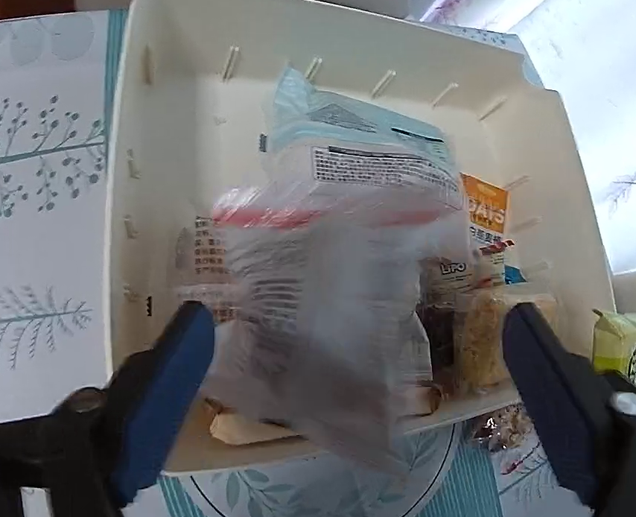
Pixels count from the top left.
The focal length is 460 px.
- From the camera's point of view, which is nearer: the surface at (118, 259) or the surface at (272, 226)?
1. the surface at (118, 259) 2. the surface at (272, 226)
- 1
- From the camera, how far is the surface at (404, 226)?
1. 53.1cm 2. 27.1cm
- 2
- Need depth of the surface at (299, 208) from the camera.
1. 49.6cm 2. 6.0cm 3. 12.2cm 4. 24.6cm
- 4
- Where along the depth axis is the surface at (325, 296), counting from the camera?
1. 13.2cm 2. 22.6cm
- 2
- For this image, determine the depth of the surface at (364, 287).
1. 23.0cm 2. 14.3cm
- 1
